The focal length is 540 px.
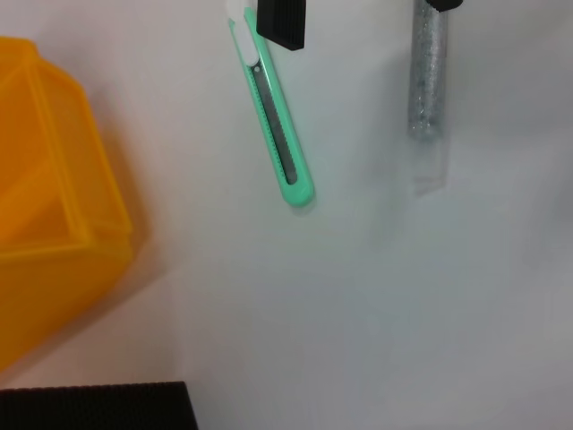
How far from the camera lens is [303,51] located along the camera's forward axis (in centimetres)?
28.7

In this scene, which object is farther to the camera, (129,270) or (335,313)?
(129,270)

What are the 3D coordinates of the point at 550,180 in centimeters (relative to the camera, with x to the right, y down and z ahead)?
(10.5, -1.4, 21.4)

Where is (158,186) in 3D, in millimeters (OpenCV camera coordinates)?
(-70, -18, 314)

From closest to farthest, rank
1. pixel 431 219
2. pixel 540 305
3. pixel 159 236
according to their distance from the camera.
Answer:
pixel 540 305 → pixel 431 219 → pixel 159 236

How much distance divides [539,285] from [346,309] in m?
0.077

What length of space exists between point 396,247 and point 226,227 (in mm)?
92

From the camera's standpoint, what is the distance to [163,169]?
31.5 centimetres

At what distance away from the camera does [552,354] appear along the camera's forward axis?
20.0 centimetres

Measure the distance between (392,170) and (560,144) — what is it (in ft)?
0.220

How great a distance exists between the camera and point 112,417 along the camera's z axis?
219 mm

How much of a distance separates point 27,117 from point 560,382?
0.979 feet

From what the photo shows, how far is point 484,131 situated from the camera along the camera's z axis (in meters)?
0.231

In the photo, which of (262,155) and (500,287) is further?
(262,155)

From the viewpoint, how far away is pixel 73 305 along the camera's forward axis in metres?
0.298

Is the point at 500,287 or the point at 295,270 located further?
the point at 295,270

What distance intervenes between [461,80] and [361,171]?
0.192 ft

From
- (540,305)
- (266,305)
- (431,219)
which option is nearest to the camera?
(540,305)

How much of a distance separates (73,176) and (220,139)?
3.13 inches

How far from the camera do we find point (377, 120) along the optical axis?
0.843 ft

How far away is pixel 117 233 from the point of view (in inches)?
10.35

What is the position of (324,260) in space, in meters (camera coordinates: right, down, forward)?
(0.020, 0.020, 0.252)

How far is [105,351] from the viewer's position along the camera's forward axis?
30.2 cm
